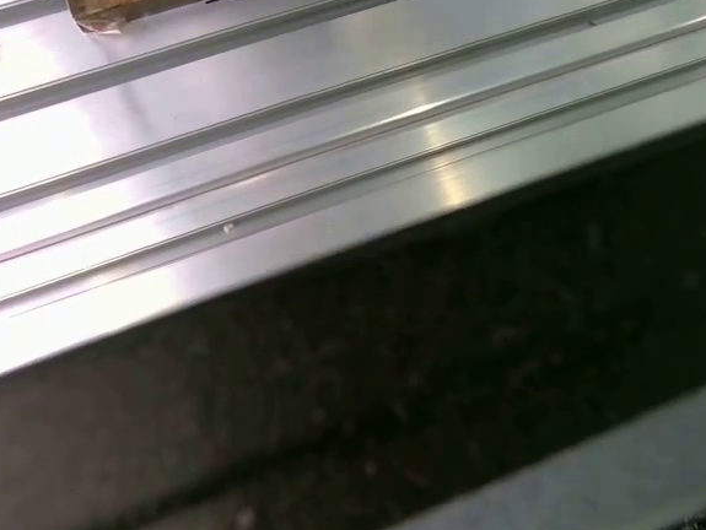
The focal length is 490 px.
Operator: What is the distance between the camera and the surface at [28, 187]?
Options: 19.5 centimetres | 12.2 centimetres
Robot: 19.5 centimetres
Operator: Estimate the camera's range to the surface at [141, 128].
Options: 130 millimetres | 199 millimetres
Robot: 199 millimetres
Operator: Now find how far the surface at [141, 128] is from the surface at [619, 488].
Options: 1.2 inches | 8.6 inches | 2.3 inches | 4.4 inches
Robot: 8.6 inches
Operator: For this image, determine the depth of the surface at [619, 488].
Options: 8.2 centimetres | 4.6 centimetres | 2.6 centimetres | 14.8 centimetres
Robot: 14.8 centimetres
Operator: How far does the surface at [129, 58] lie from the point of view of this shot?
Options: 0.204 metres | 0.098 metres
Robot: 0.204 metres
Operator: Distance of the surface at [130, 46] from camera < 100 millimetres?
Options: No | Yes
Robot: No
